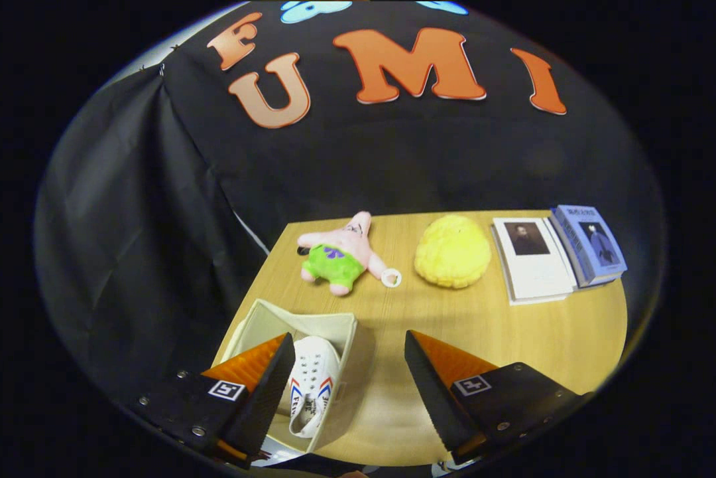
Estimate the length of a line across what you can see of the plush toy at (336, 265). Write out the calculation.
Physical size ≈ 21.1 cm
Opposite edges: (304, 278), (373, 251)
Apparent size = √((373 - 304)² + (278 - 251)²) = 74 px
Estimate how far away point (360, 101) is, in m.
0.515
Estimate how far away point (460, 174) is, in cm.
62.1
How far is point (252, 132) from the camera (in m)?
0.678
